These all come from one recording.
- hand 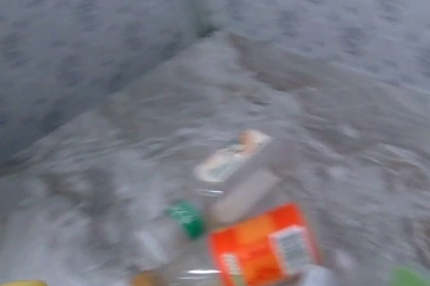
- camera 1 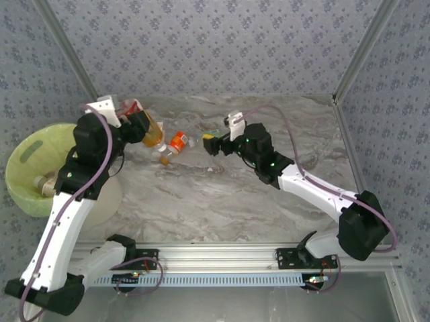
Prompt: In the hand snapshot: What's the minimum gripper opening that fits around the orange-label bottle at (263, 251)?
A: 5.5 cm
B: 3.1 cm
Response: A

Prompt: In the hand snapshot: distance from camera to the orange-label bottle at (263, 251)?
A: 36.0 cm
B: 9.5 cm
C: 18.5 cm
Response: A

